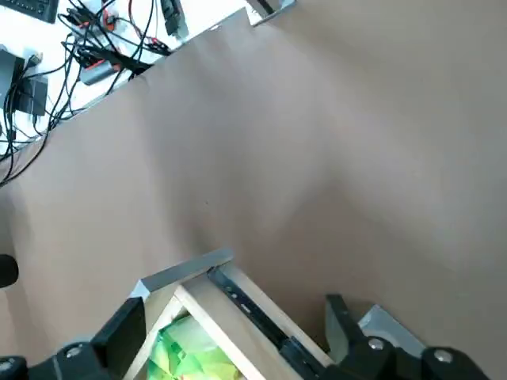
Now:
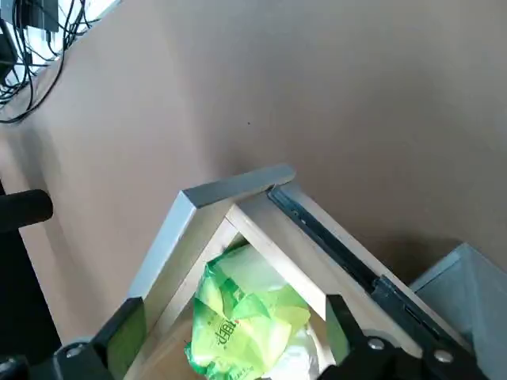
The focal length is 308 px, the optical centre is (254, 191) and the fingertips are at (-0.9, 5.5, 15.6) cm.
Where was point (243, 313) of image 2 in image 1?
[184, 370]
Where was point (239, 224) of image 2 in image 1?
[184, 300]
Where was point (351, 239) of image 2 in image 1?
[273, 306]
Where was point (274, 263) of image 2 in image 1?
[208, 330]
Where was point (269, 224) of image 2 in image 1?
[207, 300]
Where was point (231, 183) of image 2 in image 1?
[179, 268]
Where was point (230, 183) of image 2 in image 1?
[177, 268]
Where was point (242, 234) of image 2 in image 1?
[186, 308]
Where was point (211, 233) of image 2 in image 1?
[162, 308]
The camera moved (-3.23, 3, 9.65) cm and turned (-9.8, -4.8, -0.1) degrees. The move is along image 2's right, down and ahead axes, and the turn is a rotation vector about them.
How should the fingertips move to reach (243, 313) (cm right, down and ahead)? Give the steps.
Same point in image 1: (184, 370)
Lens distortion: small
Corrected for the turn = (184, 370) rotated by (9.8, 4.8, 0.1) degrees = (215, 303)
Shift in x = 215 − 243 = -28 px
Pixels from centre = 215 − 254 = -39 px
Depth = (focal length × move right − pixels from centre × move ahead) ÷ shift = (308 × (-3.23) − (-39) × 9.65) ÷ (-28) = (-994.84 − (-376.35)) ÷ (-28) = -618.49 ÷ (-28) = 22.1 cm
Right of the camera = (x − centre x) × depth ÷ focal length = (243 − 254) × 22.1 ÷ 308 = -0.8 cm
Down from the camera = (y − centre y) × depth ÷ focal length = (313 − 191) × 22.1 ÷ 308 = 8.8 cm
From the fingertips = (right, down, depth) − fingertips = (-0.8, 8.8, 22.1) − (-0.9, 5.5, 15.6) = (0.1, 3.3, 6.5) cm
Between the fingers? no
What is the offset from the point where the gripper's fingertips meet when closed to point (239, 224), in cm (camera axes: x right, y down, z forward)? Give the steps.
Same point in image 1: (184, 300)
Lens distortion: small
Corrected for the turn = (184, 300) rotated by (9.8, 4.8, 0.1) degrees = (213, 242)
Shift in x = 213 − 239 = -26 px
Pixels from centre = 213 − 254 = -41 px
Depth = (focal length × move right − pixels from centre × move ahead) ÷ shift = (308 × (-3.23) − (-41) × 9.65) ÷ (-26) = (-994.84 − (-395.65)) ÷ (-26) = -599.19 ÷ (-26) = 23.0 cm
Right of the camera = (x − centre x) × depth ÷ focal length = (239 − 254) × 23.0 ÷ 308 = -1.1 cm
Down from the camera = (y − centre y) × depth ÷ focal length = (224 − 191) × 23.0 ÷ 308 = 2.5 cm
From the fingertips = (right, down, depth) − fingertips = (-1.1, 2.5, 23.0) − (-0.9, 5.5, 15.6) = (-0.2, -3.0, 7.4) cm
Between the fingers? no
